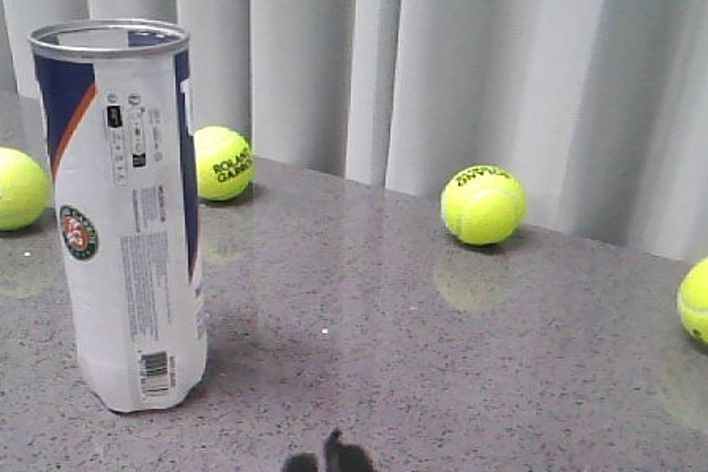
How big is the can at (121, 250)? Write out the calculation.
True span ≈ 21.2 cm
Opposite edges: (107, 20), (132, 411)
Apparent span = √((132 - 107)² + (411 - 20)²) = 392 px
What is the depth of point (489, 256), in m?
0.644
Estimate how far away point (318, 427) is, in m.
0.447
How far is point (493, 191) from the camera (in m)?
0.620
